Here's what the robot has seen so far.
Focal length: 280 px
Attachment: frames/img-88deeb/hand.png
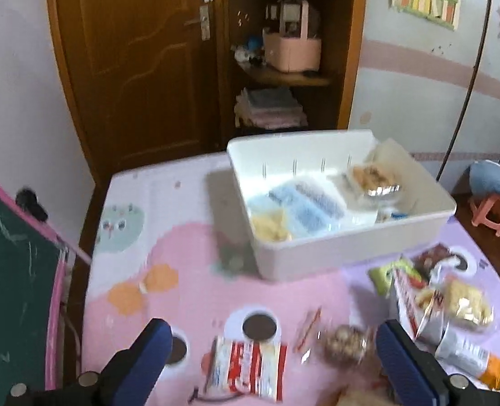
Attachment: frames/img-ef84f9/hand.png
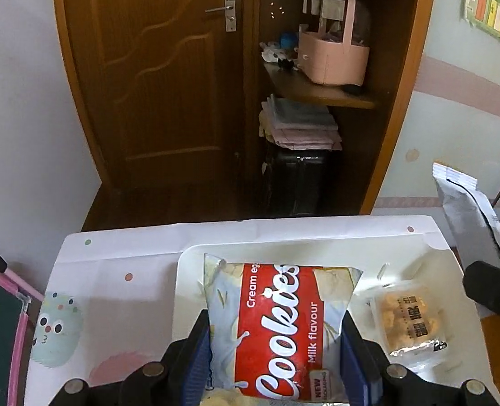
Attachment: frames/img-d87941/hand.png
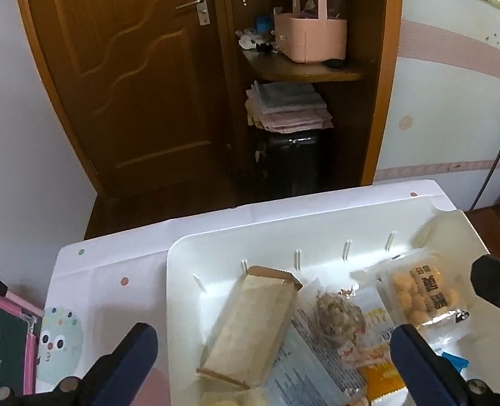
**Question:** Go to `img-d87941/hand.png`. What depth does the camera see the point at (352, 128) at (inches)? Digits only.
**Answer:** 33.9

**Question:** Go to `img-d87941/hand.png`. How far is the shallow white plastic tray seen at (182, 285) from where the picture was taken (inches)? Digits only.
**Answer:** 9.8

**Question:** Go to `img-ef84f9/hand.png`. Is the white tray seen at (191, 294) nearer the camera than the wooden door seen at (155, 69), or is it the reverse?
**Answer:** white tray

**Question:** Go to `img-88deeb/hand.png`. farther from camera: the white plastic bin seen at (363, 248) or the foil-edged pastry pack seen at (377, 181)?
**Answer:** foil-edged pastry pack

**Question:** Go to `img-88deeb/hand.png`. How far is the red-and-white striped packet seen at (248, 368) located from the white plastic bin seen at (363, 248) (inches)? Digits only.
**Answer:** 8.2

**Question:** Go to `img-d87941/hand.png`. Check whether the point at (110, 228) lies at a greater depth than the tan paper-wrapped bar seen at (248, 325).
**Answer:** yes

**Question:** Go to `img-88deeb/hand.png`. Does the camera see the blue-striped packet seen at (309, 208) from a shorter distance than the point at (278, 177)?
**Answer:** yes

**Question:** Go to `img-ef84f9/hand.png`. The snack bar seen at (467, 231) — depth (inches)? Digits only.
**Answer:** 4.2

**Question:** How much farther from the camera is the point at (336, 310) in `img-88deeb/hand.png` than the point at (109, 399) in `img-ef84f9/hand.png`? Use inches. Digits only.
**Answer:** 10.1

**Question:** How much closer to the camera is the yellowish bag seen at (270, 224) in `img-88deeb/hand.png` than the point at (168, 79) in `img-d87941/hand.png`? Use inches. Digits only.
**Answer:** 30.7

